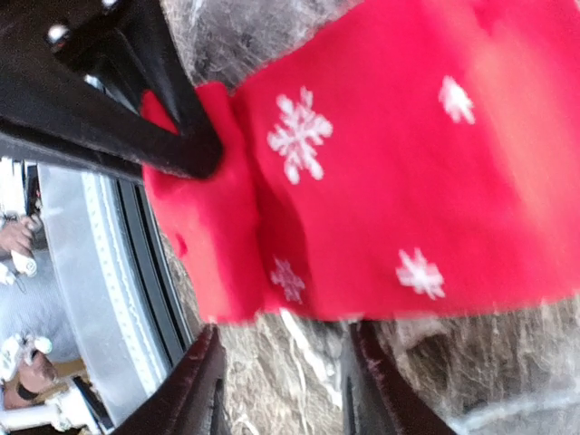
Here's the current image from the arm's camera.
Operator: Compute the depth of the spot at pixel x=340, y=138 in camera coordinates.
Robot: roughly 76 millimeters
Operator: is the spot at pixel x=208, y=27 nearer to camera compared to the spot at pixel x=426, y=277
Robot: nope
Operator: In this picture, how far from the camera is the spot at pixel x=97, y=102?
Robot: roughly 62 millimeters
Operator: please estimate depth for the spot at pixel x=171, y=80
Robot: roughly 83 millimeters
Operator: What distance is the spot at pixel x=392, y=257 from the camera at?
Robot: roughly 73 millimeters
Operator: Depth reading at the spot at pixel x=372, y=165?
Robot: roughly 72 millimeters
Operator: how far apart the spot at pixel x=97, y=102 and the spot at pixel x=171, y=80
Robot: roughly 28 millimeters
